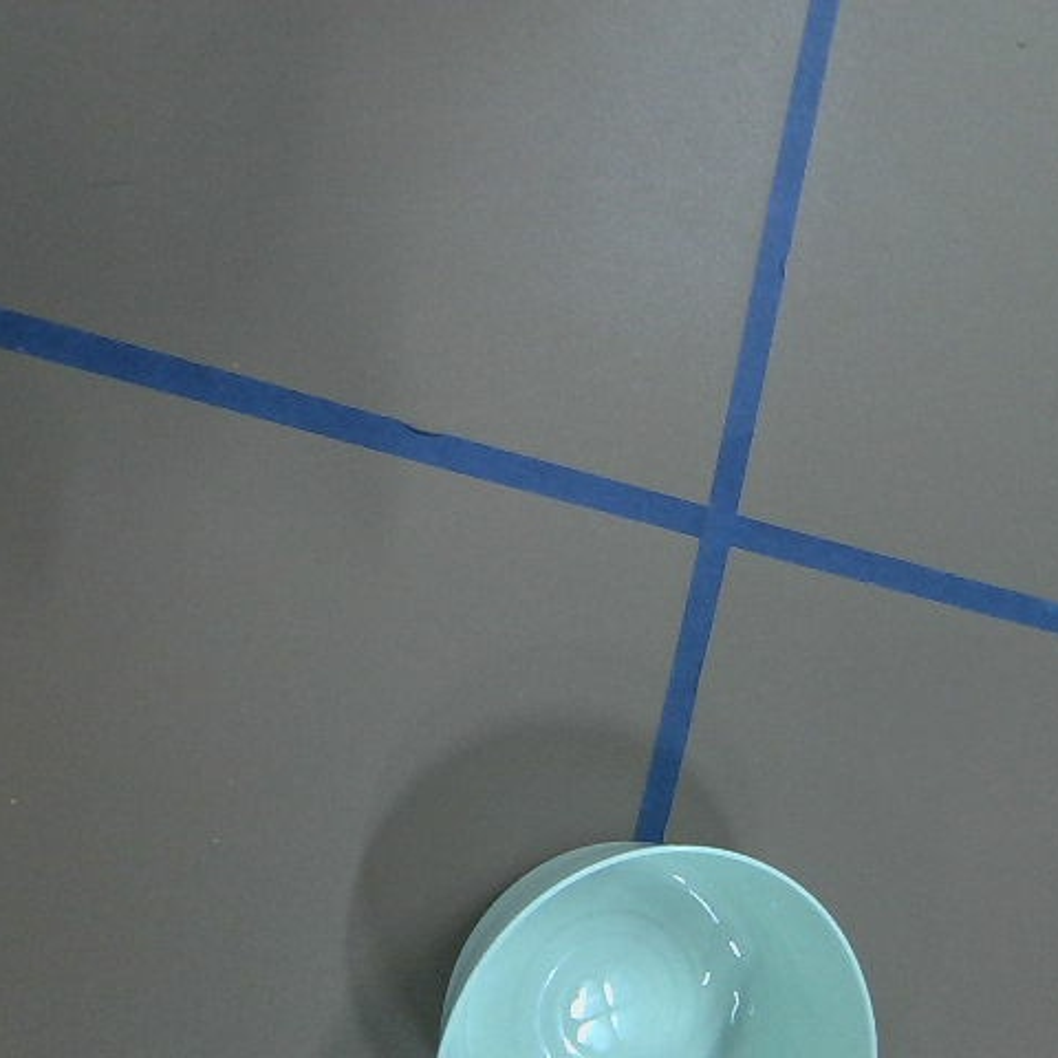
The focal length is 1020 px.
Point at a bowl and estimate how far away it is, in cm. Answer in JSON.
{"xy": [627, 948], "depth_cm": 29.7}
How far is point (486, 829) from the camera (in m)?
0.294
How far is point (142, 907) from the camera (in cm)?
27.1
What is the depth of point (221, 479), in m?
0.277
